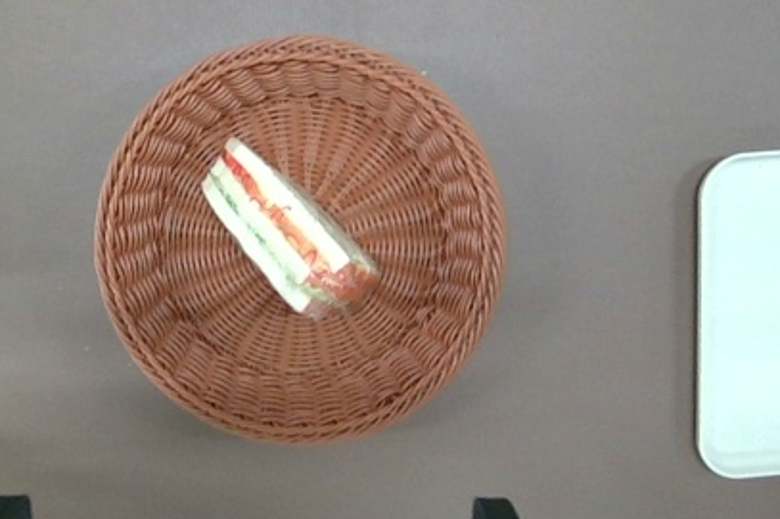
Were the round reddish-brown basket near [156, 320] exchanged with an item placed at the very middle of the picture, in which direction, left or right, would the item be carried? left
To move the round reddish-brown basket near [156, 320] to the centre of the picture, should it be slid left or right? right
